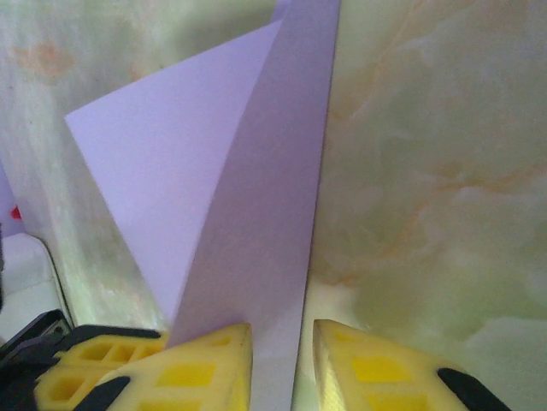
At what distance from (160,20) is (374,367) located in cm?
13.8

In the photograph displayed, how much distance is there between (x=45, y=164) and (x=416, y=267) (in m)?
0.36

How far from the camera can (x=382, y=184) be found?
0.264ft

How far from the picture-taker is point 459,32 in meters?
0.06

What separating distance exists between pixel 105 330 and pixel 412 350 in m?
0.13

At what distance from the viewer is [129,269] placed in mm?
228

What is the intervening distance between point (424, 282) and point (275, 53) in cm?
6.8

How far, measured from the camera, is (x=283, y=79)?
0.283 ft

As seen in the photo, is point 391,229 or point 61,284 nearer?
point 391,229

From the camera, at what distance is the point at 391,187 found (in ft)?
0.26

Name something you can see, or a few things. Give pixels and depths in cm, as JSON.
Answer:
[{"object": "paper plane", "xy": [256, 205], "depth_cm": 9.7}]

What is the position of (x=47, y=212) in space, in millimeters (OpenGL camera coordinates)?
(-265, -8, -383)

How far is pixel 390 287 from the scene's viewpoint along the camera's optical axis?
0.283 feet

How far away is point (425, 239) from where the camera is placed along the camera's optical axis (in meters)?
0.08

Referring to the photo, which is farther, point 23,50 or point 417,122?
point 23,50

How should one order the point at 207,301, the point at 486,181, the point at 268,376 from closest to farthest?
1. the point at 486,181
2. the point at 207,301
3. the point at 268,376

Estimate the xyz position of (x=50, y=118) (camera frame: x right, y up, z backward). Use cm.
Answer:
(-18.6, 7.2, -27.2)

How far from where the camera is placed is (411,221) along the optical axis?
7.8cm
